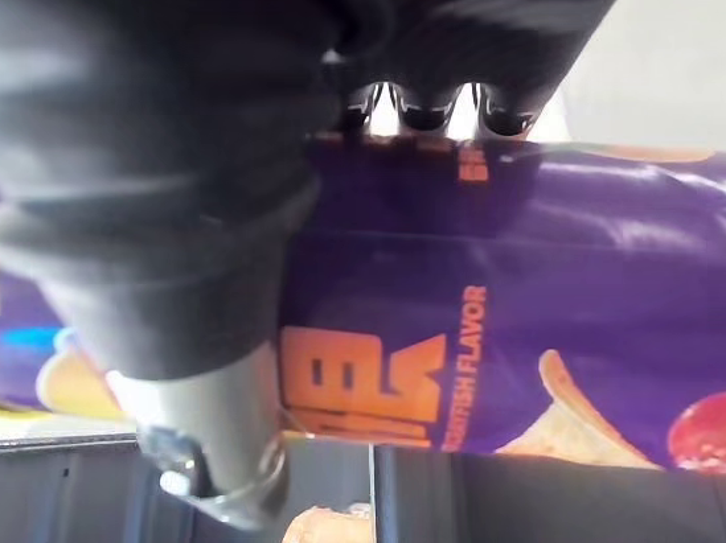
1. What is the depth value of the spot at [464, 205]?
About 7.5 centimeters.
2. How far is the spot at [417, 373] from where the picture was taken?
About 7.6 centimeters.
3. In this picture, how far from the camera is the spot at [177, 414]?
About 6.1 centimeters.
